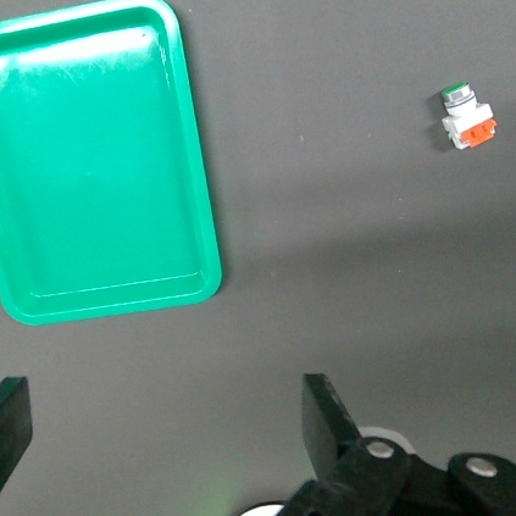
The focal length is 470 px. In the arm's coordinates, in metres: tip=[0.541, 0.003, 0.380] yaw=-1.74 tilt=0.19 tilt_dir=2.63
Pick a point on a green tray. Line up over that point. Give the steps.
Green tray: at (65, 104)
Spot straight below the gripper: (208, 198)
Error right in the image ≈ -0.157 m
Error up in the image ≈ 0.102 m
Image right, in the arm's axes = (cos(yaw), sin(yaw)) = (cos(-1.74), sin(-1.74)) = (-0.168, -0.986)
Image up, in the arm's axes = (-sin(yaw), cos(yaw)) = (0.986, -0.168)
Move = error right × image right + error up × image up = -0.157 × (-0.168, -0.986) + 0.102 × (0.986, -0.168) = (0.127, 0.138) m
New position = tip + move = (0.541, 0.003) + (0.127, 0.138) = (0.668, 0.141) m
Distance to move = √(0.127² + 0.138²) = 0.188 m
Lined up before the move (within 0.02 m)? 0.188 ≥ 0.02, so no
